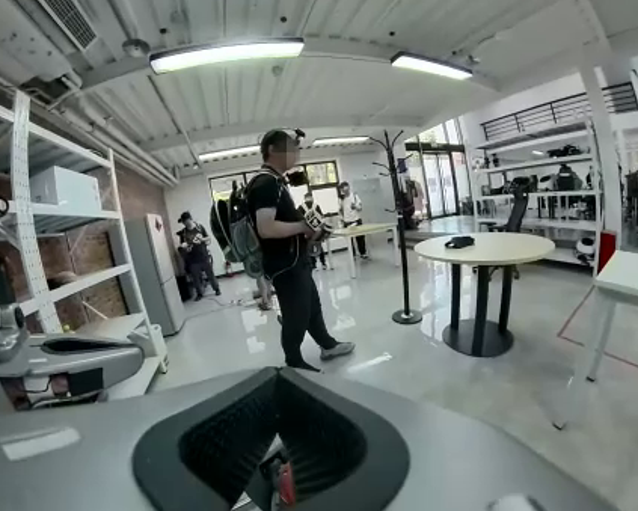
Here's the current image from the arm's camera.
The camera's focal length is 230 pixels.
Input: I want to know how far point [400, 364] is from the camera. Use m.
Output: 1.42 m
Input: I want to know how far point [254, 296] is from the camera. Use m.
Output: 3.30 m
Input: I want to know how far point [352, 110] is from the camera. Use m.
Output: 3.53 m
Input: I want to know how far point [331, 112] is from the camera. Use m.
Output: 3.46 m
